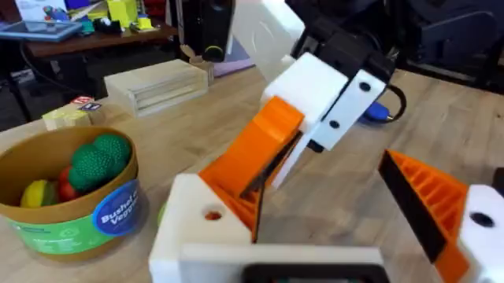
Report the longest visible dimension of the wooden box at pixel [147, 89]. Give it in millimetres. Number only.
209
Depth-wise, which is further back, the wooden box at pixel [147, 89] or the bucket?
wooden box
